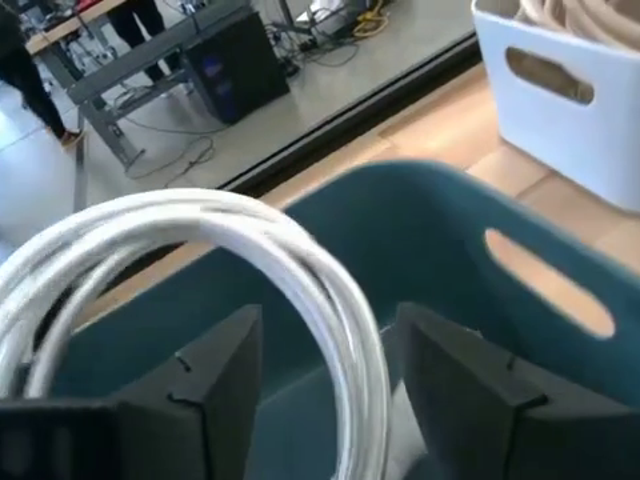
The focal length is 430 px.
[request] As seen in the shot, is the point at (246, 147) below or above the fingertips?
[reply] Above.
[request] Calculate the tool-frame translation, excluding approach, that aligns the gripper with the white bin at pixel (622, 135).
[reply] Right: 14.2 cm, up: 3.6 cm.
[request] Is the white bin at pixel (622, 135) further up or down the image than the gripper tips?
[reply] Up.
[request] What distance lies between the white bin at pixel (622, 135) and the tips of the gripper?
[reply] 18.1 cm.
